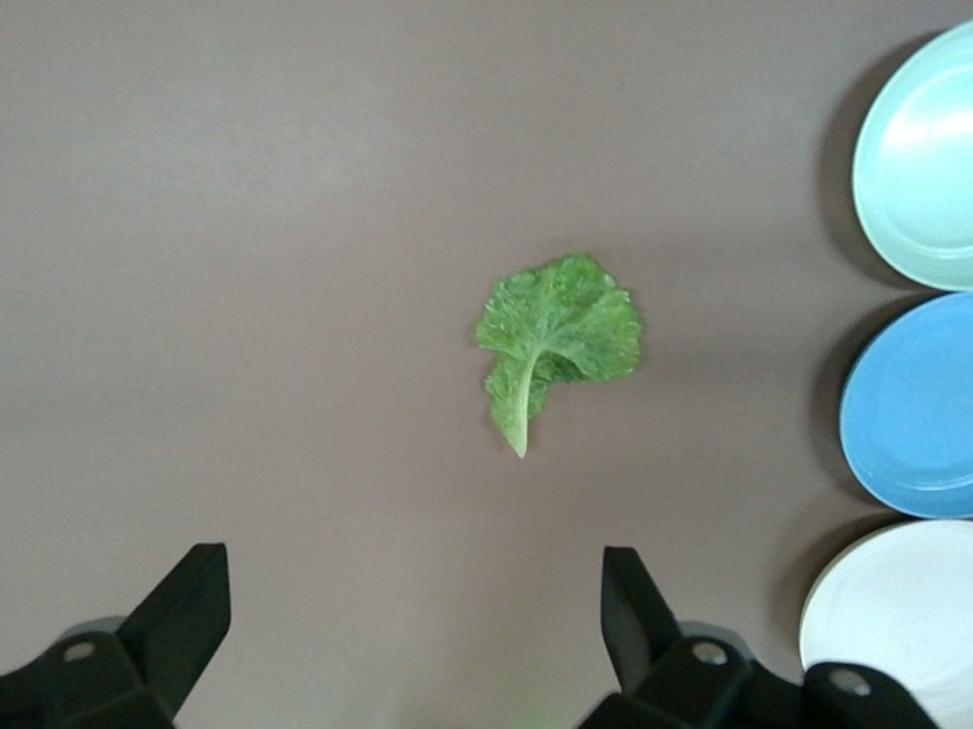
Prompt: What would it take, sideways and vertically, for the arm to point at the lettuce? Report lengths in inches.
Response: right by 3.8 and up by 1.8

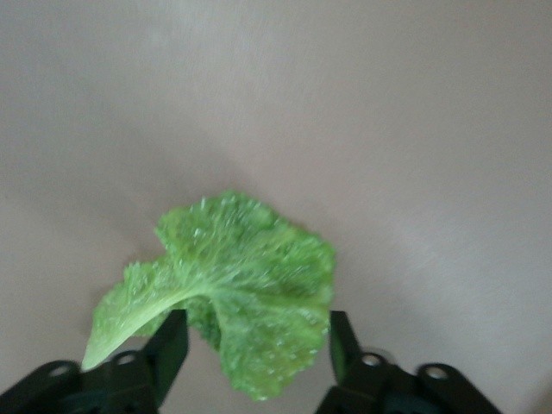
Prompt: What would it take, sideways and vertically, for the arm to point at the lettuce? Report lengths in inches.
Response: left by 0.4 and up by 0.7

